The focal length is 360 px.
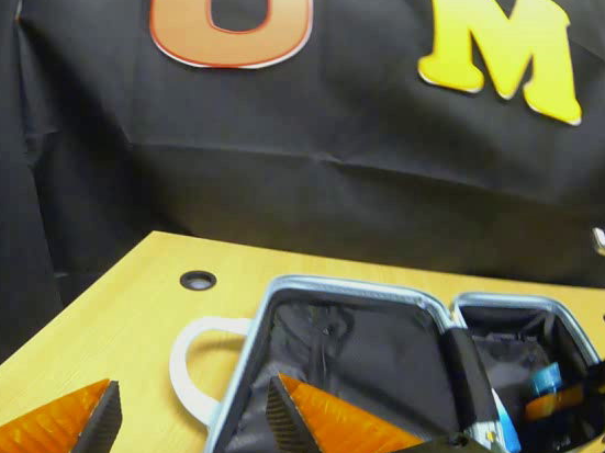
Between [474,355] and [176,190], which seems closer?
[474,355]

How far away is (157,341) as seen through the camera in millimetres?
312

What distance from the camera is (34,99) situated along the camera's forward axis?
43.5 cm

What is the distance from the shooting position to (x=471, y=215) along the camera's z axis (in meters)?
0.554

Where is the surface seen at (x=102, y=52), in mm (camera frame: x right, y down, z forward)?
(-306, -341, 442)

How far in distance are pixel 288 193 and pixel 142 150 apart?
0.257m

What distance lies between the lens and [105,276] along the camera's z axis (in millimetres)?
402

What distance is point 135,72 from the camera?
0.472m

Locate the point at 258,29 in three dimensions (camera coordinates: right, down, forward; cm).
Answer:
(-4.3, -34.4, 45.5)

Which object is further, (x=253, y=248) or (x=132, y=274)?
(x=253, y=248)

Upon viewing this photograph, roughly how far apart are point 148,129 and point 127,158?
0.231 feet

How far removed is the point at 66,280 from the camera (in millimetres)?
594

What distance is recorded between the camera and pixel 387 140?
0.514 metres

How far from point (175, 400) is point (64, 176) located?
0.516m

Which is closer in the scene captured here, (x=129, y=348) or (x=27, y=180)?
(x=129, y=348)

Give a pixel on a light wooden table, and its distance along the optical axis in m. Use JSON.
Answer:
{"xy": [115, 351], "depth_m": 0.281}

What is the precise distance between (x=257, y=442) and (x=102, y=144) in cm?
56.2

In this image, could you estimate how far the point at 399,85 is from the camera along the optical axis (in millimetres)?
480
